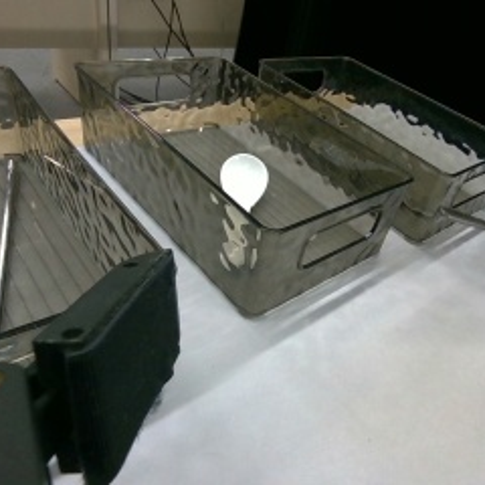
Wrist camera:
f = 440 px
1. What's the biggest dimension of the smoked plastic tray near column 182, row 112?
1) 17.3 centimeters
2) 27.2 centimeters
2
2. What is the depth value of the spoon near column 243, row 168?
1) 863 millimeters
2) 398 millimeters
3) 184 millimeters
2
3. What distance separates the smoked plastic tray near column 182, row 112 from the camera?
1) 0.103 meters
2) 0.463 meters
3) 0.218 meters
2
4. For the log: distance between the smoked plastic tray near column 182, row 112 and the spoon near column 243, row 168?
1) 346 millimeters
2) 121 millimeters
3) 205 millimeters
2
